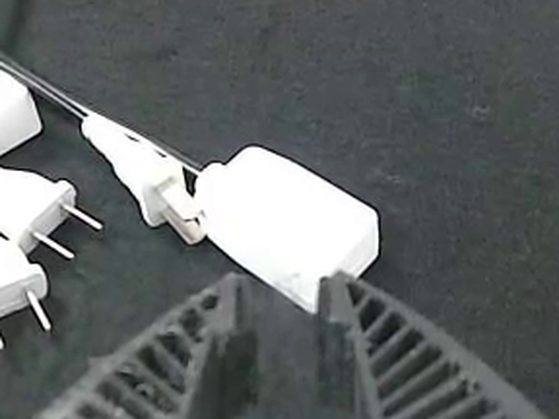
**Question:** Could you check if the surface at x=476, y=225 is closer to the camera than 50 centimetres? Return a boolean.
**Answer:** True

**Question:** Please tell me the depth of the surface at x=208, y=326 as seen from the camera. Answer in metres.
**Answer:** It's roughly 0.124 metres from the lens.

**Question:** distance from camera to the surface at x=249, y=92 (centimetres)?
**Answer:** Its depth is about 30.3 centimetres.

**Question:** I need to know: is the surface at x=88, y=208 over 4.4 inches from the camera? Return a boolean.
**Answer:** True

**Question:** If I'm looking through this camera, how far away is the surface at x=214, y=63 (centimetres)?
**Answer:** Approximately 31.2 centimetres.

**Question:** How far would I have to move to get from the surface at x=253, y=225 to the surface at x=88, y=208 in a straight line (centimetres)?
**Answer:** Estimated: 5.8 centimetres.

